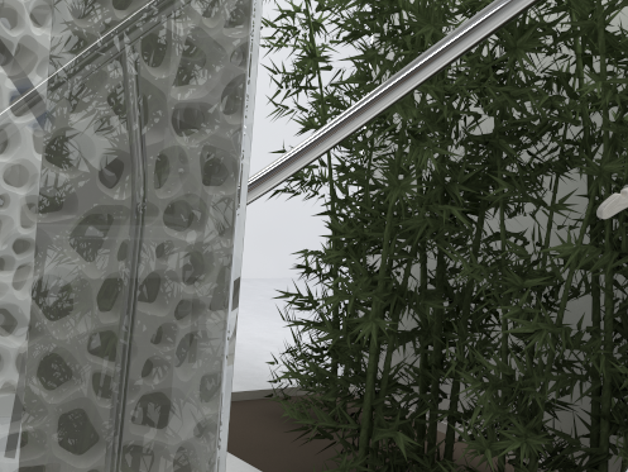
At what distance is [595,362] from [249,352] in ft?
10.8

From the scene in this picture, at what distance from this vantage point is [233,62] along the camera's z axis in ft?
5.34

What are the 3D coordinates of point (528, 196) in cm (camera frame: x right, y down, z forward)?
(80, -15, 419)

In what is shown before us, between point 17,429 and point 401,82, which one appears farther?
point 401,82

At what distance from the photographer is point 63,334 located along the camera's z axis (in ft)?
5.03

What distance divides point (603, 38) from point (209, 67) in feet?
8.41

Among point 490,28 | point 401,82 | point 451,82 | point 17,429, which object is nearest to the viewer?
point 17,429

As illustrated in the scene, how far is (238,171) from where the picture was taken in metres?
1.66

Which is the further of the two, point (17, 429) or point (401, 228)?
point (401, 228)

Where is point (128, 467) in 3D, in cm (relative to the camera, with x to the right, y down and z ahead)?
(-26, 33, 162)

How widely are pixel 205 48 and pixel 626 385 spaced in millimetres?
2693

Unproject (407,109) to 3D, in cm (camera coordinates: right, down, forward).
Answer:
(35, -47, 417)

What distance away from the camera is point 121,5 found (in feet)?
4.96

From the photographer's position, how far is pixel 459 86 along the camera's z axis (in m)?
4.28

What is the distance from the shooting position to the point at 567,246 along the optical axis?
3821 millimetres

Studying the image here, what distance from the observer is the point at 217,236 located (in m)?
1.65

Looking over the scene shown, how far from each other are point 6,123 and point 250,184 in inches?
59.1

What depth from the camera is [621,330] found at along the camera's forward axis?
13.9 feet

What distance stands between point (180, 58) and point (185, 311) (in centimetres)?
37

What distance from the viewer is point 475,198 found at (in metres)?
4.59

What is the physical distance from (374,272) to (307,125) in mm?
1681

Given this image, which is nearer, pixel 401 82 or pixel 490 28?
pixel 490 28

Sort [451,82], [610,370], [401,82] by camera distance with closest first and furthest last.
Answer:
[401,82]
[610,370]
[451,82]
